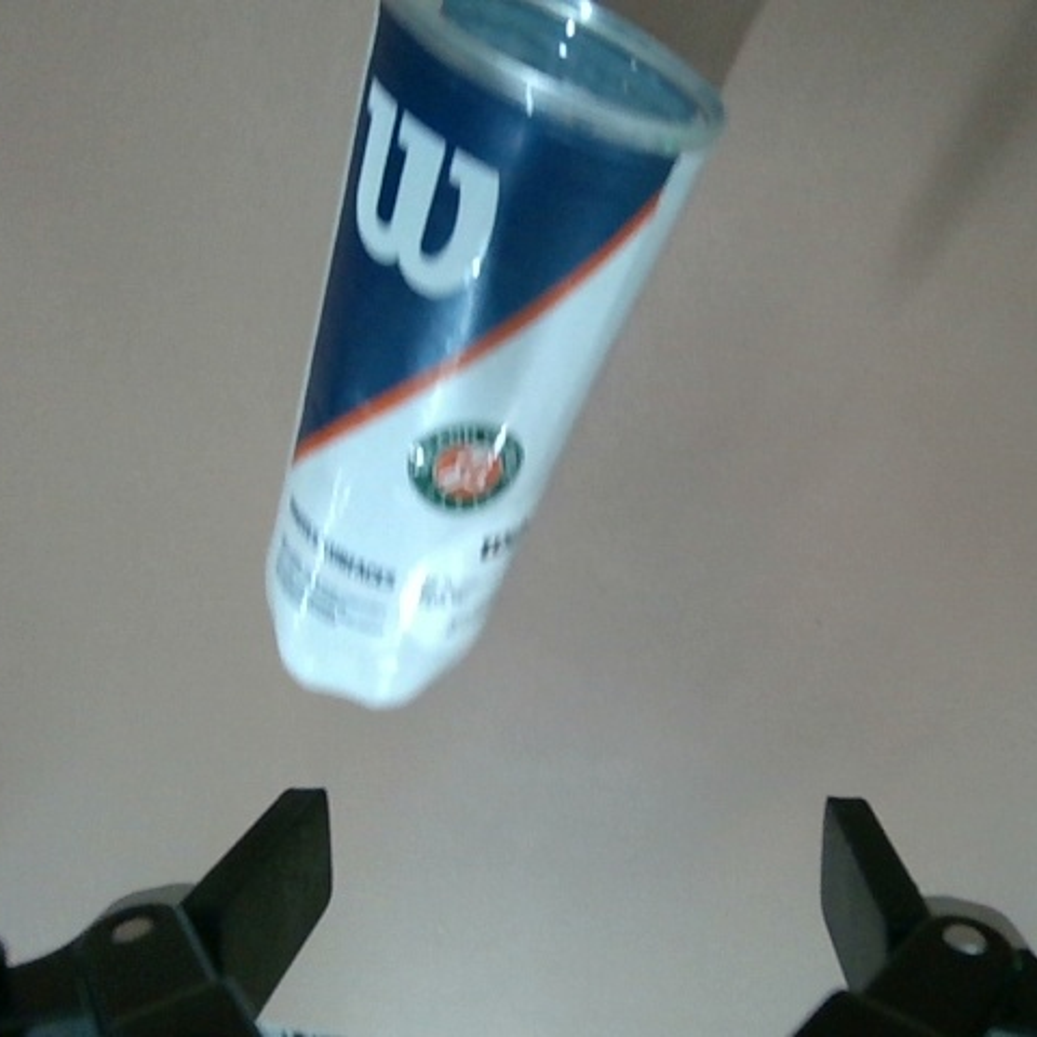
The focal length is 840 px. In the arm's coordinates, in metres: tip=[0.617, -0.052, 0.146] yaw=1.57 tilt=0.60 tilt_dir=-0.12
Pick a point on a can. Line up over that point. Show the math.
Can: pixel (534, 139)
Going straight down, the gripper lands at: (633, 425)
Offset right in the picture ≈ -0.011 m
Offset up in the picture ≈ 0.110 m
Picture right, in the arm's axes = (cos(yaw), sin(yaw)) = (cos(1.57), sin(1.57)) = (0.001, 1.000)
Picture up, in the arm's axes = (-sin(yaw), cos(yaw)) = (-1.000, 0.001)
Move = offset right × picture right + offset up × picture up = -0.011 × (0.001, 1.000) + 0.110 × (-1.000, 0.001) = (-0.110, -0.011) m
New position = tip + move = (0.617, -0.052) + (-0.110, -0.011) = (0.507, -0.063) m
Distance to move = √((-0.110)² + (-0.011)²) = 0.111 m
Already lined up (within 0.02 m)? 0.111 ≥ 0.02, so no
